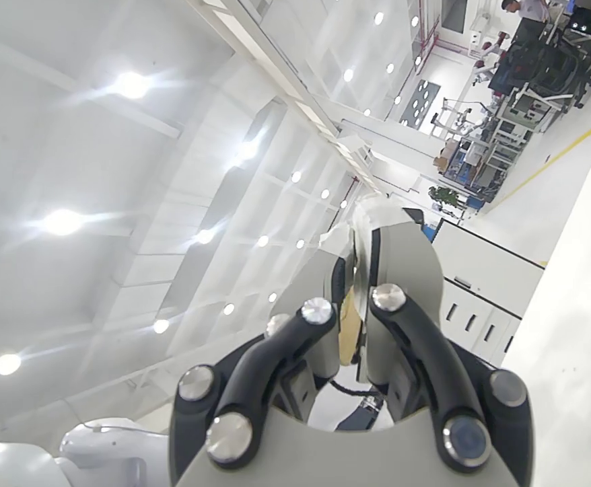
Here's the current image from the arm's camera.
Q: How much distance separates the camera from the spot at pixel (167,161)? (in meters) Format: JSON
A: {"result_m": 4.00}
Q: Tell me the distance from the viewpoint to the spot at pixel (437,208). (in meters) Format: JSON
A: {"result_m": 6.32}
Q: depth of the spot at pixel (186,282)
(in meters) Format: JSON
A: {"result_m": 5.38}
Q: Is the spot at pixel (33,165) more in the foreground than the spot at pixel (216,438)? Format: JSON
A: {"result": false}
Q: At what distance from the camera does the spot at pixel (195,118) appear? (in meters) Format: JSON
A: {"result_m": 3.88}
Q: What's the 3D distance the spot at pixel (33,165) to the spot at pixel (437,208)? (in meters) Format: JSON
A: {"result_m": 6.23}
